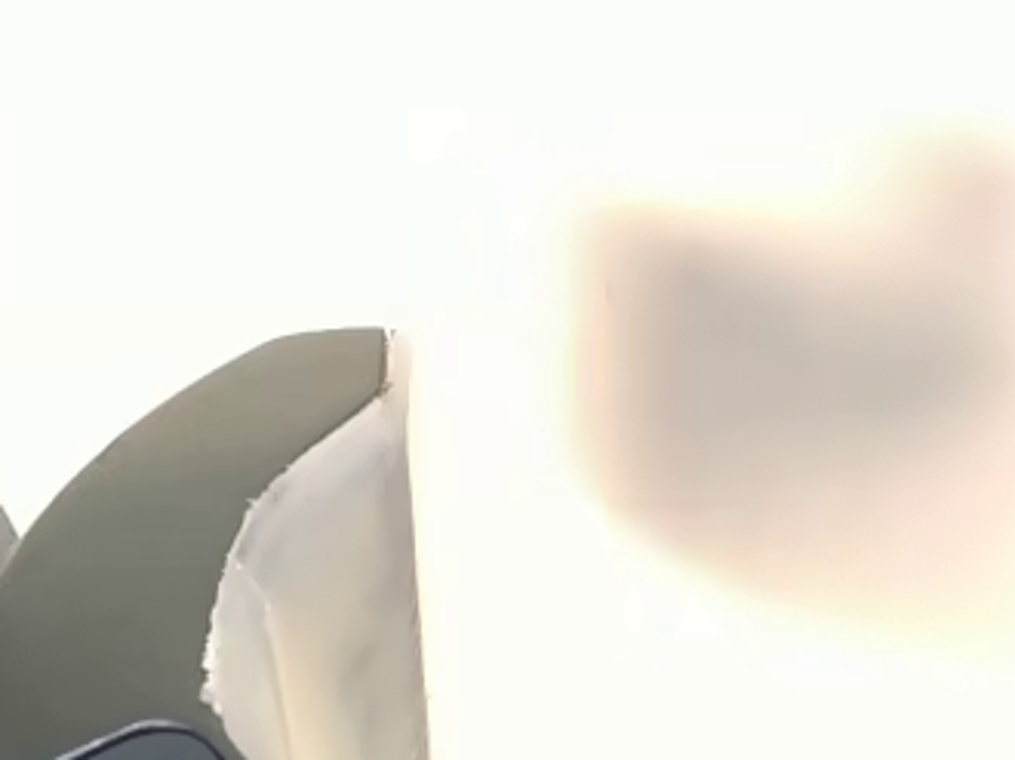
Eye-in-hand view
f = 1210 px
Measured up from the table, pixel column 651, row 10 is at 0.0 cm.
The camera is 24.7 cm above the table.
